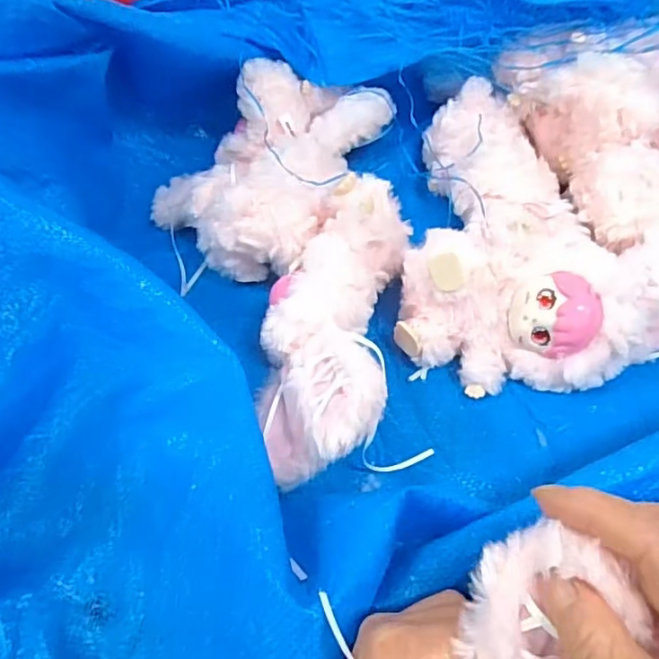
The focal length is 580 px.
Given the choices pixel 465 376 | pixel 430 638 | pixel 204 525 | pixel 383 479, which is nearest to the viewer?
pixel 430 638

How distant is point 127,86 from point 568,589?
1.823 ft

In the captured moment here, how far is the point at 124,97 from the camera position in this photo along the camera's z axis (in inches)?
22.04

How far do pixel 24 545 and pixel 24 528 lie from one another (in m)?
0.011

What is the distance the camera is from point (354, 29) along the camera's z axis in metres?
0.505

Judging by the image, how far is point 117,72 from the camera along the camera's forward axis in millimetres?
539

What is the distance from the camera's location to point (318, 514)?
12.47 inches

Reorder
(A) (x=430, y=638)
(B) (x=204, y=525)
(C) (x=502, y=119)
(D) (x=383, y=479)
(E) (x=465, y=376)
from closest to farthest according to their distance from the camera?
1. (A) (x=430, y=638)
2. (B) (x=204, y=525)
3. (D) (x=383, y=479)
4. (E) (x=465, y=376)
5. (C) (x=502, y=119)

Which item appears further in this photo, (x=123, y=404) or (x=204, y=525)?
(x=123, y=404)

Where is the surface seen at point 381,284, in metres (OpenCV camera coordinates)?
(0.038, -0.033, 0.429)

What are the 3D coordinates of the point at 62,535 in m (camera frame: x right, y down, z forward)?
(-0.181, 0.140, 0.395)

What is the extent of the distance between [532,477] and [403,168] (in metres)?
0.319

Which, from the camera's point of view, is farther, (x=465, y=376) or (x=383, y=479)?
(x=465, y=376)

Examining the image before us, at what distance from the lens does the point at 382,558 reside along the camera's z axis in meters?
0.276

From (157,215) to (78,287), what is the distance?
0.179 m

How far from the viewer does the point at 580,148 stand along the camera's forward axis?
47.1cm

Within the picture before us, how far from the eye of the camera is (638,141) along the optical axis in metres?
0.441

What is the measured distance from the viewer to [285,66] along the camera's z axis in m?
0.523

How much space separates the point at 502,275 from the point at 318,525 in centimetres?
19.6

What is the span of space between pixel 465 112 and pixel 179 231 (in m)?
0.272

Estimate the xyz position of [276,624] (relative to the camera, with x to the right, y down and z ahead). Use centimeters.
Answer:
(-2.3, 13.2, 26.1)

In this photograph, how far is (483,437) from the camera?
37.0cm

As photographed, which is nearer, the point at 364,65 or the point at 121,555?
the point at 121,555
